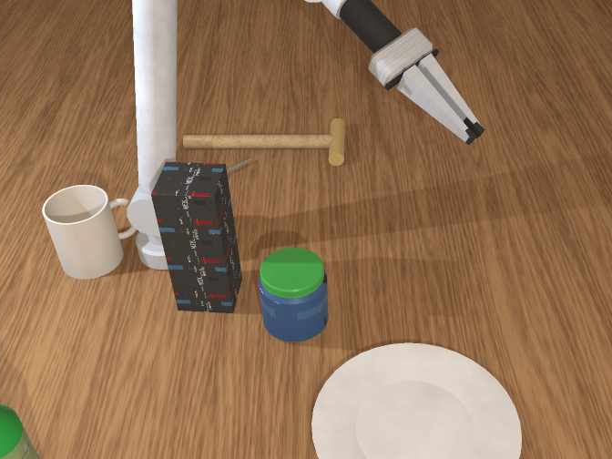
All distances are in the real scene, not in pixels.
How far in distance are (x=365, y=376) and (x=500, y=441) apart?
17.5 cm

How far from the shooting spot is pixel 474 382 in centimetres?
87.1

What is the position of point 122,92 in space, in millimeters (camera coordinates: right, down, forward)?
(-367, -274, 1466)

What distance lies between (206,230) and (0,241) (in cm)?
41.8

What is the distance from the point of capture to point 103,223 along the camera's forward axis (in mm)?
1021

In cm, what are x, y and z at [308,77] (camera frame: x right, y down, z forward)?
(0.5, -30.9, 148.0)

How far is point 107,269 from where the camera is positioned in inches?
41.81

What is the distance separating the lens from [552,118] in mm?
1325

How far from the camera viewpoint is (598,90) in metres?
1.394

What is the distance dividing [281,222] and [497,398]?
0.441 meters

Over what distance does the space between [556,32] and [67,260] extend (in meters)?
1.151

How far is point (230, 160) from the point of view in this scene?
1.269 metres

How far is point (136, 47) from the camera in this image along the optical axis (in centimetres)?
85.8

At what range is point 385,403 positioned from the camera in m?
0.864

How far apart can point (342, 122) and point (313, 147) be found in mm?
78

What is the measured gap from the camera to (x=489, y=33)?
1599 millimetres

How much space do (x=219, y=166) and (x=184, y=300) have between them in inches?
7.91

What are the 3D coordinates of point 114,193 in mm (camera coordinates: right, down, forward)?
(-317, -59, 1212)
